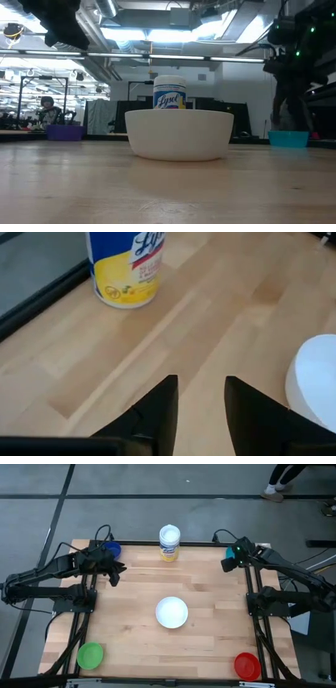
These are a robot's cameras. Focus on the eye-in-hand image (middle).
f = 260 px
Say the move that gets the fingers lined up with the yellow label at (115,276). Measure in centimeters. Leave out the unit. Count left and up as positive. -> (9.6, 1.7)
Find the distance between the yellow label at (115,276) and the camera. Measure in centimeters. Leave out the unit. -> 35.8
